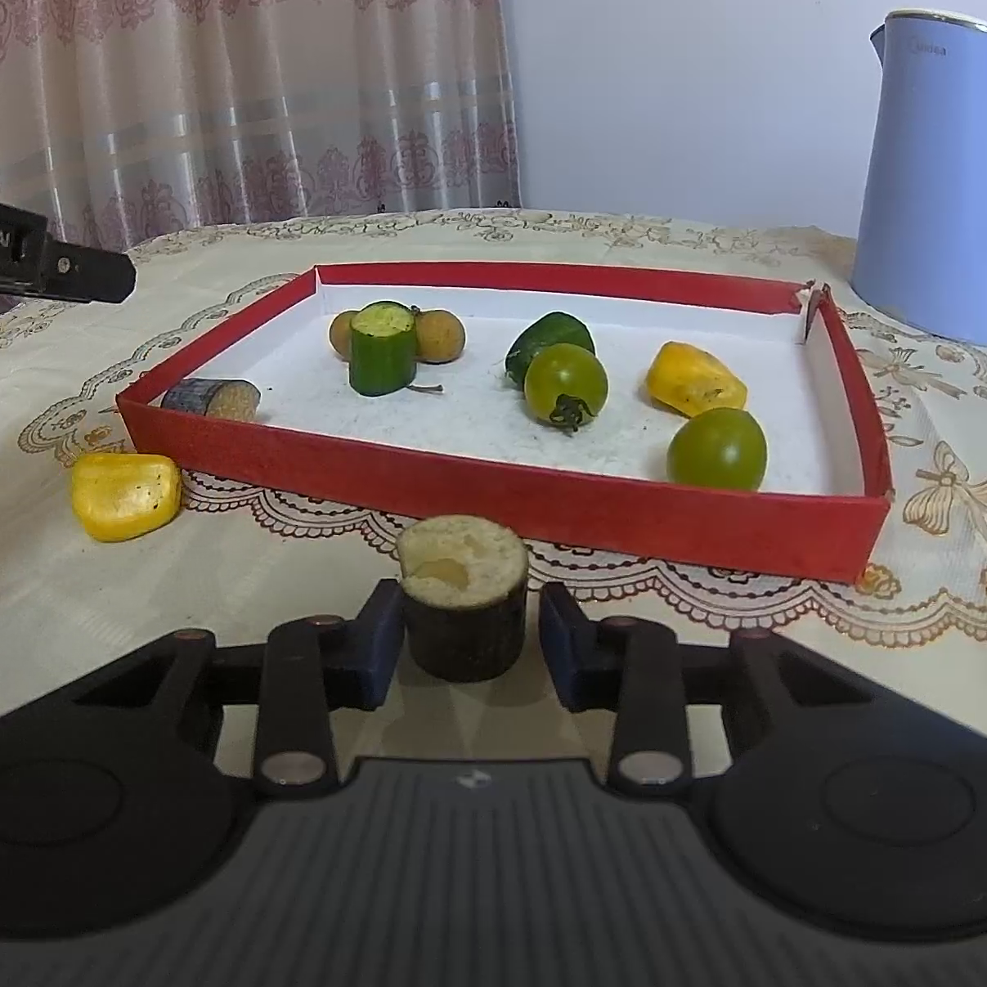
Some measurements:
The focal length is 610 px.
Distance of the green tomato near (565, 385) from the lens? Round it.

24 centimetres.

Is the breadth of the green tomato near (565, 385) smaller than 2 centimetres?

No.

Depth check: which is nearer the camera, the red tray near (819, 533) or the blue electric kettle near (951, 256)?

The red tray, by the look of it.

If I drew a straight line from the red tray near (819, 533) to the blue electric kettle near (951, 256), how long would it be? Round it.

roughly 30 centimetres

